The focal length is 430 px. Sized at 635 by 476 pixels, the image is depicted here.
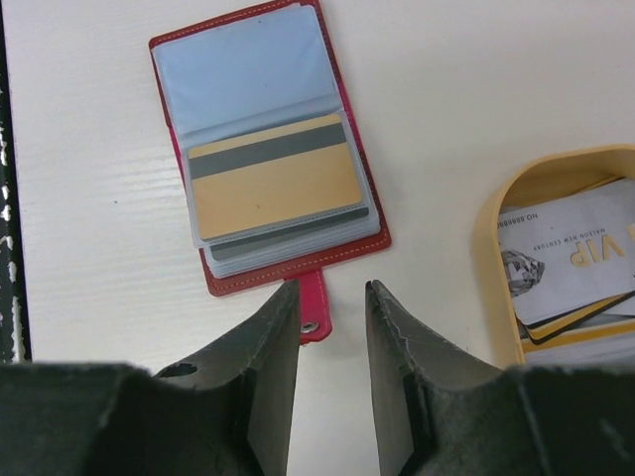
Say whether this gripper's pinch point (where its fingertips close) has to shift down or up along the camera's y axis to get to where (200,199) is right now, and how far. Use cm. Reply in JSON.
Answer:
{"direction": "up", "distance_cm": 3.7}

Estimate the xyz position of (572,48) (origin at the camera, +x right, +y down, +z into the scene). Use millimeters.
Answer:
(153, -114, 249)

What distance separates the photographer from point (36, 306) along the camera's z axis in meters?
0.244

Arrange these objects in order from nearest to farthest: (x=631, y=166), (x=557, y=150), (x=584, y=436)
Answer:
1. (x=584, y=436)
2. (x=631, y=166)
3. (x=557, y=150)

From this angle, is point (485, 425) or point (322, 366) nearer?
point (485, 425)

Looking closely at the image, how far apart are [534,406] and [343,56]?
0.836 ft

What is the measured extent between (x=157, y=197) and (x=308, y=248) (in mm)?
93

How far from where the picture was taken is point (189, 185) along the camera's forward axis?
23.3 cm

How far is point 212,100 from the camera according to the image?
0.244 m

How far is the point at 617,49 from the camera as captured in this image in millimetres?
247

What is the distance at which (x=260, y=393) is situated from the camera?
0.225ft

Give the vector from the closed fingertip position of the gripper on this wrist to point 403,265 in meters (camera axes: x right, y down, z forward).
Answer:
(0.043, -0.002, 0.088)

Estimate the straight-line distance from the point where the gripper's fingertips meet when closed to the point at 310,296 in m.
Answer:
0.077

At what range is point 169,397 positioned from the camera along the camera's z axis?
4.1 centimetres

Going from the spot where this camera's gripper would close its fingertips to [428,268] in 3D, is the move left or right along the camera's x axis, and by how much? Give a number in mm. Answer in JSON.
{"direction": "right", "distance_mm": 57}

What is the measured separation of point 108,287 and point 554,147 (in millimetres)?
266

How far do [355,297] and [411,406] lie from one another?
0.594 feet

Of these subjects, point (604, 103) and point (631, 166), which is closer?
point (631, 166)

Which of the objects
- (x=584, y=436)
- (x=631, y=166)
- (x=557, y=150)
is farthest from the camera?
(x=557, y=150)

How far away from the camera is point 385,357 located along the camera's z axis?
8.7cm

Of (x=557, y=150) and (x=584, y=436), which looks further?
(x=557, y=150)

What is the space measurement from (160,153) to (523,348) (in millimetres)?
224

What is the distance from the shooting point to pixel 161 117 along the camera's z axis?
0.838 feet

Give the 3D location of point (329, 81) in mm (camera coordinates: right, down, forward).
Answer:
(7, -89, 244)

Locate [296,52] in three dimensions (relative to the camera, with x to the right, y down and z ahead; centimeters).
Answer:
(-1.2, -10.6, 24.6)

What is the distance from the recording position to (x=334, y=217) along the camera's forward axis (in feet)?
0.737

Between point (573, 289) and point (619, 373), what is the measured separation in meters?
0.202
